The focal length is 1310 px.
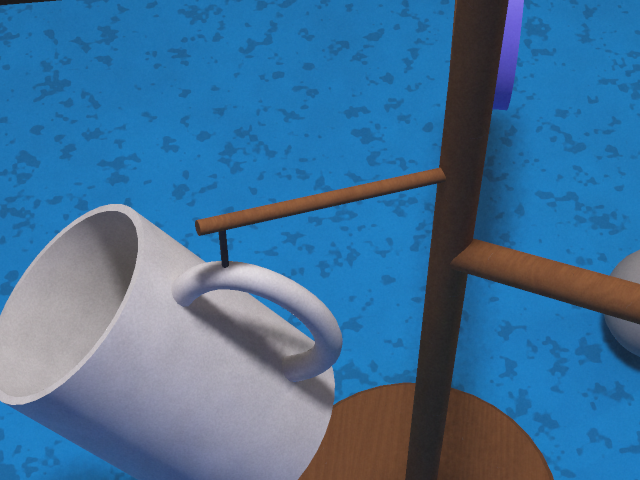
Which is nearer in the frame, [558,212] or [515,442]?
[515,442]

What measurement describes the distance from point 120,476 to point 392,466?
141 mm

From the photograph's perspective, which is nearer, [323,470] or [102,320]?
[102,320]

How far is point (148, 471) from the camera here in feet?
1.56

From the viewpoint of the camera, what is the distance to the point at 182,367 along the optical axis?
0.45m

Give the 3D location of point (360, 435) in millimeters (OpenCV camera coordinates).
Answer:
(21, 101, 679)

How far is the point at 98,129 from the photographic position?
83.0 cm

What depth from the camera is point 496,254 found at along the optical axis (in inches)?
18.64

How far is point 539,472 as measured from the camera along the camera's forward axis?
0.67 meters

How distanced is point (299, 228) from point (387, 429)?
152 millimetres

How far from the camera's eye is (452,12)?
89.6cm

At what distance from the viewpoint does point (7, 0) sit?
1.20m

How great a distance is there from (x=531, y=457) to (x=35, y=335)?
0.28 m

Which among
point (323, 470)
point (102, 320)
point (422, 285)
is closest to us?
point (102, 320)

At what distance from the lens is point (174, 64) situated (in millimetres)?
865

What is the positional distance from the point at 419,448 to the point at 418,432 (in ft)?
0.04

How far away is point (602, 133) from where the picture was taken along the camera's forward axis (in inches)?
32.58

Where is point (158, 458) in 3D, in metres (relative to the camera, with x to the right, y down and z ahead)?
(-0.058, 0.078, 0.469)

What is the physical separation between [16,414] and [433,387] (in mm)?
259

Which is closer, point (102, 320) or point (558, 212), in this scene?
point (102, 320)

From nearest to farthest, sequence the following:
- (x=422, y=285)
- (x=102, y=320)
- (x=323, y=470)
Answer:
(x=102, y=320), (x=323, y=470), (x=422, y=285)

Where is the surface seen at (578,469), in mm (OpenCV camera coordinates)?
(135, 120, 683)

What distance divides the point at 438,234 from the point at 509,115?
376mm
